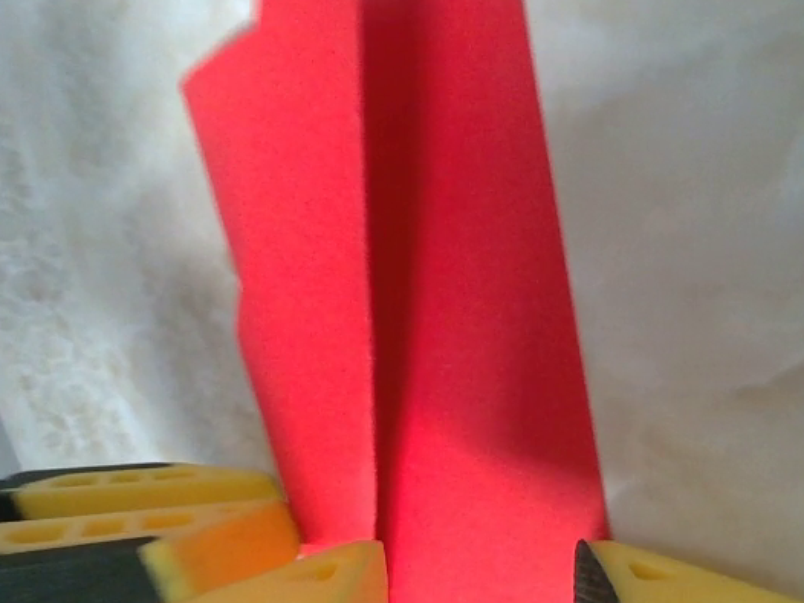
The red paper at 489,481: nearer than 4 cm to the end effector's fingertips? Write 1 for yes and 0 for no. 1
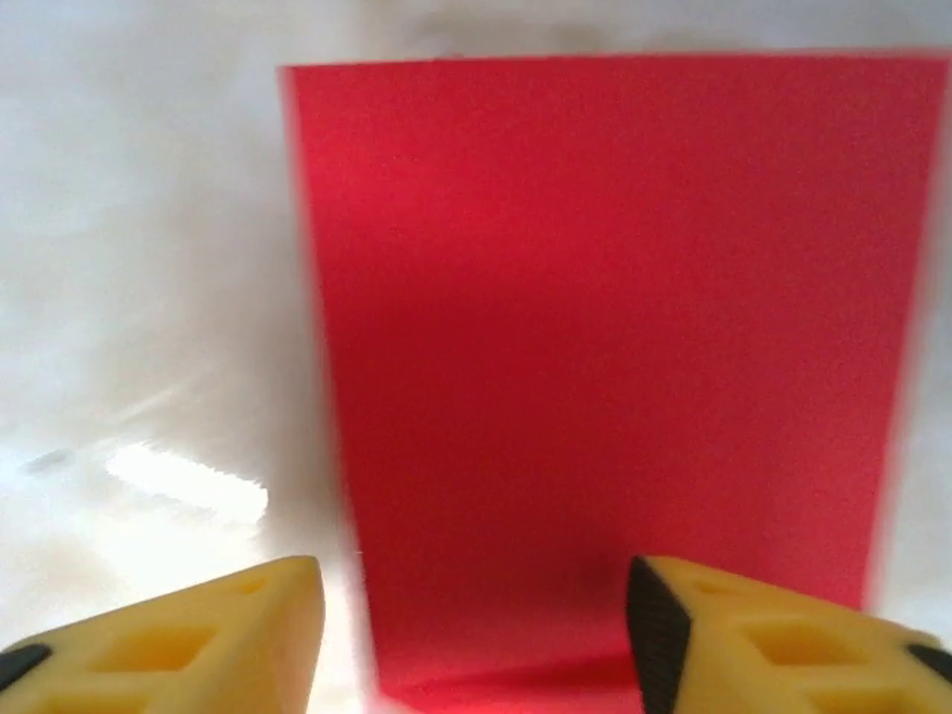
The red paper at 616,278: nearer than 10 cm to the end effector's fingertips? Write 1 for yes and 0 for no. 1
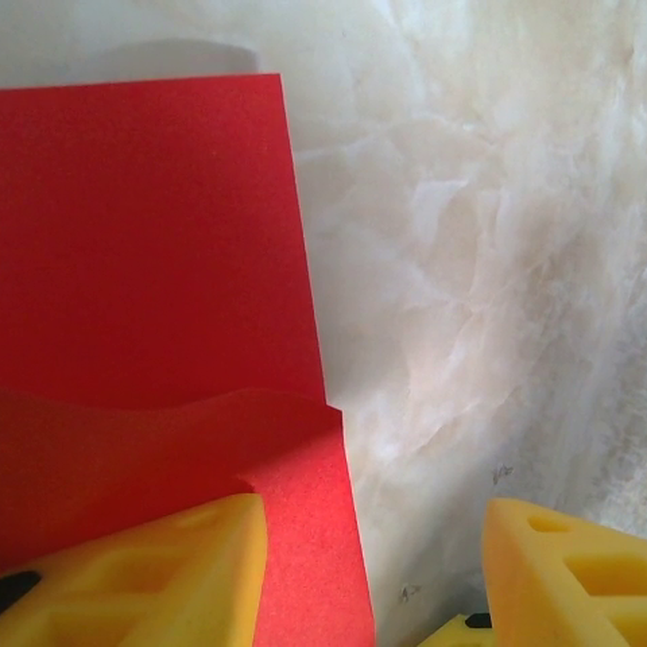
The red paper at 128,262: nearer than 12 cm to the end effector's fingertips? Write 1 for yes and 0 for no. 1
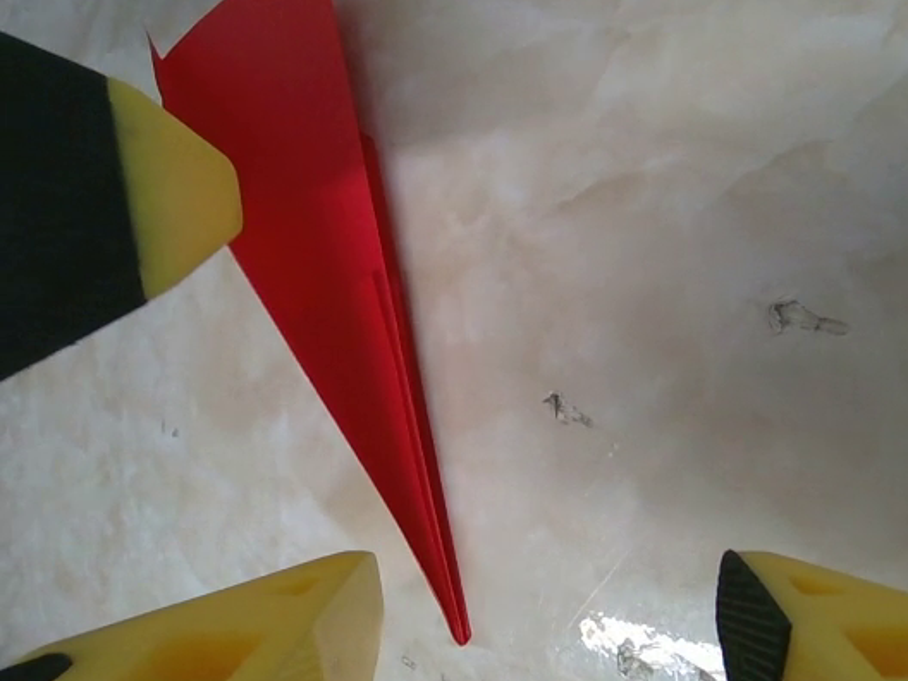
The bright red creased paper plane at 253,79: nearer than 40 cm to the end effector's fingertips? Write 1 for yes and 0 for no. 1
